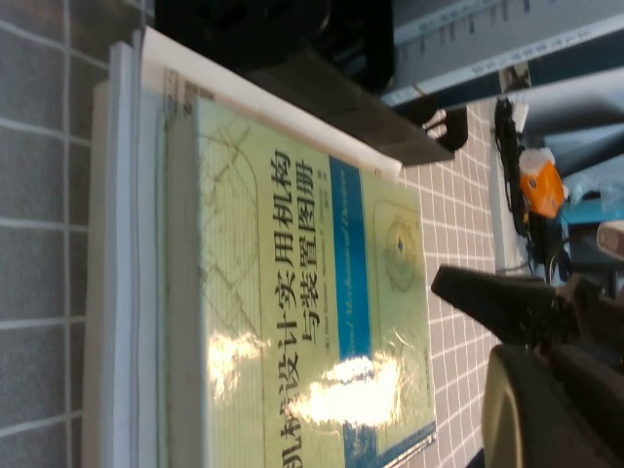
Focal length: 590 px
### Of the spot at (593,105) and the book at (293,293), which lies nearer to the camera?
book at (293,293)

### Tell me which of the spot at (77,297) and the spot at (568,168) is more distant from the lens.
spot at (568,168)

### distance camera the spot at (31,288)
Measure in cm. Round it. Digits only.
24

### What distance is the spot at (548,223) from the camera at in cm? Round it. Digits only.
121

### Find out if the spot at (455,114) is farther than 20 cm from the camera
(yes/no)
Yes

